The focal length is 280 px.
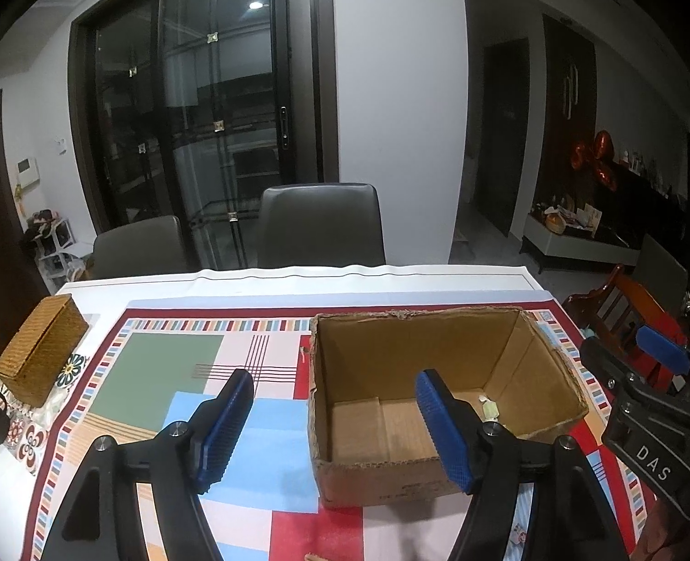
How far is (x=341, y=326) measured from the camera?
0.27m

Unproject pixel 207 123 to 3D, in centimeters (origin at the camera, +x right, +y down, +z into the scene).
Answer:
(-67.6, -80.6, 113.7)

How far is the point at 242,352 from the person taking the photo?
414 millimetres

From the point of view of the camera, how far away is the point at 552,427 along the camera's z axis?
0.478ft

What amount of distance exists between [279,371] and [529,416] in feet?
1.10

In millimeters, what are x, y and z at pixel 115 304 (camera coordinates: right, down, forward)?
(-560, 48, 522)

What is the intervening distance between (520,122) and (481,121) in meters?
0.84

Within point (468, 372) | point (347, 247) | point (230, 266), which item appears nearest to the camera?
point (468, 372)

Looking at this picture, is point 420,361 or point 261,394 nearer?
point 420,361

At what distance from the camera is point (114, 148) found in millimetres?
1147

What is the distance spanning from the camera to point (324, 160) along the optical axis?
120.2 cm

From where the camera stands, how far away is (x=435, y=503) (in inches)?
8.74

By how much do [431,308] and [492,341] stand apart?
21.3cm

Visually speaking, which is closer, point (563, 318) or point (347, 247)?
point (563, 318)

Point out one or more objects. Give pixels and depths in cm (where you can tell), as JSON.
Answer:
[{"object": "woven wicker box", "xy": [40, 351]}, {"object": "open cardboard box", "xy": [430, 346], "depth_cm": 28.7}]

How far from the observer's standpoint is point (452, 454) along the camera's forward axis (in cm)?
7.1

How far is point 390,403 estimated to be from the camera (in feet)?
1.09

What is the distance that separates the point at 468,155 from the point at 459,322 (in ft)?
11.34
